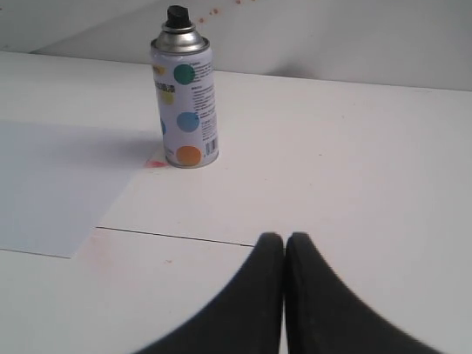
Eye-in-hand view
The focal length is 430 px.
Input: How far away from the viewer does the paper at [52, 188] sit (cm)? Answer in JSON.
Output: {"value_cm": 44.5}
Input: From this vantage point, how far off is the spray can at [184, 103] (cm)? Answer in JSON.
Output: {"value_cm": 43.9}
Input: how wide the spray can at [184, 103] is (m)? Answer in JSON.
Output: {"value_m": 0.060}
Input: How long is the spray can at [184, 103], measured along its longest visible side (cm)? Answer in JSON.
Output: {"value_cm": 17.0}
